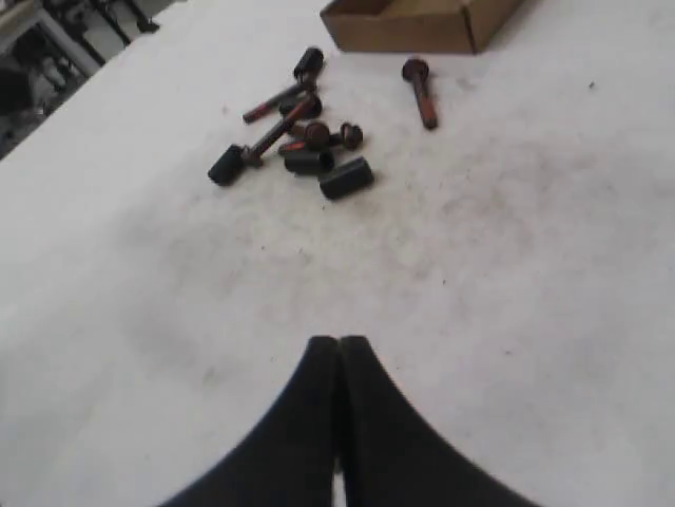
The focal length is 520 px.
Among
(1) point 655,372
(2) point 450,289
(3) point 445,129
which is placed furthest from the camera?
(3) point 445,129

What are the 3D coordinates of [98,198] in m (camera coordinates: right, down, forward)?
(-0.225, -0.031, 0.493)

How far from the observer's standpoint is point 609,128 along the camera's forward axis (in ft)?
0.917

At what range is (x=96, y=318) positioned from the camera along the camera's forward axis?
14.56 inches

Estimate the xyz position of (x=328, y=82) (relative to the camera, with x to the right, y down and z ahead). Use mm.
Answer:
(-7, -128, 447)

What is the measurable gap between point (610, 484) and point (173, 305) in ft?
0.858

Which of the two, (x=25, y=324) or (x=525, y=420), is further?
(x=25, y=324)

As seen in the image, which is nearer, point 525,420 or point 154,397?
point 525,420

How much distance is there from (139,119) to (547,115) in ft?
1.433

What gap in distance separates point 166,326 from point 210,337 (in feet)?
0.134

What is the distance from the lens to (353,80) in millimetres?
431

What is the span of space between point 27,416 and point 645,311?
1.164 feet

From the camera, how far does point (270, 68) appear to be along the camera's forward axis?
51.8 centimetres

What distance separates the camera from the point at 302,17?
1.854 ft

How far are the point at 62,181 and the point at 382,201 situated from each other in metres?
0.399

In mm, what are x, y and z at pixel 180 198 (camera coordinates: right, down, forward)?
(-128, -27, 427)

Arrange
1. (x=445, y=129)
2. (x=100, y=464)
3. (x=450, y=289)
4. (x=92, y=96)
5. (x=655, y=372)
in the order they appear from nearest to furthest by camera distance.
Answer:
1. (x=655, y=372)
2. (x=450, y=289)
3. (x=100, y=464)
4. (x=445, y=129)
5. (x=92, y=96)

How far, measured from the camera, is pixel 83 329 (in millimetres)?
368

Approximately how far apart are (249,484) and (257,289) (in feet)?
0.838

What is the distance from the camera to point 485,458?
19.9 centimetres

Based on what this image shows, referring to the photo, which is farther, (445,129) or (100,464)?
(445,129)

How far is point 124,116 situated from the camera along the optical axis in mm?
599

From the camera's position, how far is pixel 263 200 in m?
0.375
